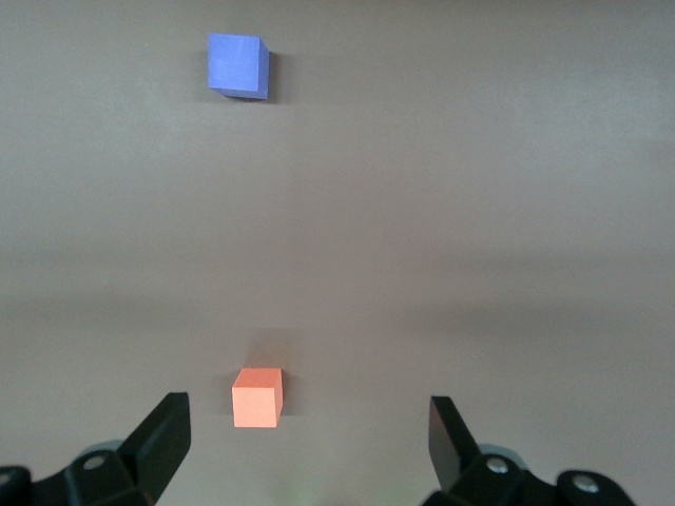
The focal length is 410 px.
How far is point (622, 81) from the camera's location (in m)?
0.530

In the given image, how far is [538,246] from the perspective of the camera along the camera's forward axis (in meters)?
0.579

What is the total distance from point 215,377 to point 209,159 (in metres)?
0.329

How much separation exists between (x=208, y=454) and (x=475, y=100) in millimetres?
671

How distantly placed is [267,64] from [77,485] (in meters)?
0.512

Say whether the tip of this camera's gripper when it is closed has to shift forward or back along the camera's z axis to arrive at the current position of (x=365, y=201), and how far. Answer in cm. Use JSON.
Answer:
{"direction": "forward", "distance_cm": 40.4}

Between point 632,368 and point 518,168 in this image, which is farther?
point 632,368

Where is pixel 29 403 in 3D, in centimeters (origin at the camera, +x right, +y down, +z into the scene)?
(-49.4, 23.6, 64.1)

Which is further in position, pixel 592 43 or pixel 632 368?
pixel 632 368

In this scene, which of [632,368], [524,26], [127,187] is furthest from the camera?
[632,368]

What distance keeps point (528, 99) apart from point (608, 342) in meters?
0.378

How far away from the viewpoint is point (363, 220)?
1.882ft

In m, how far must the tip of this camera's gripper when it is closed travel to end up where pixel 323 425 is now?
0.526

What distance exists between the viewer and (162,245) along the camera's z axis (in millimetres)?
584

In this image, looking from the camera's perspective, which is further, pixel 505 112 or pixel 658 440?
pixel 658 440

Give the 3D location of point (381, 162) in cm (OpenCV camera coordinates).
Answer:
(5.6, -12.5, 55.6)

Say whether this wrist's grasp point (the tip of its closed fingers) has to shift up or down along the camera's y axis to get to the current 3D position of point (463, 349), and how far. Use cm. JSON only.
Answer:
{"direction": "down", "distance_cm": 8.3}

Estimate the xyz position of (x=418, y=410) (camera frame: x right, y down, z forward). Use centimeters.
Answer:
(12.2, 24.5, 63.8)

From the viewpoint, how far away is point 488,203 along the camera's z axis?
0.567m

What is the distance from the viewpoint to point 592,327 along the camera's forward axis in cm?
60.4

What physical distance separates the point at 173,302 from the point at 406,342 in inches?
13.85

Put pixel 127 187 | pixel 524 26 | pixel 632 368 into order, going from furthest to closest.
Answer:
1. pixel 632 368
2. pixel 127 187
3. pixel 524 26

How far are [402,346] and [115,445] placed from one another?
0.491 m

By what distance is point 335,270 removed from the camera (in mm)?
589

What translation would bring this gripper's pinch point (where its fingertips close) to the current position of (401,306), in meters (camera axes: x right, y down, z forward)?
(0.101, 0.016, 0.437)

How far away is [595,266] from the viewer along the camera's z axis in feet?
1.916

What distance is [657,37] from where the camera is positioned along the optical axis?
0.518 m
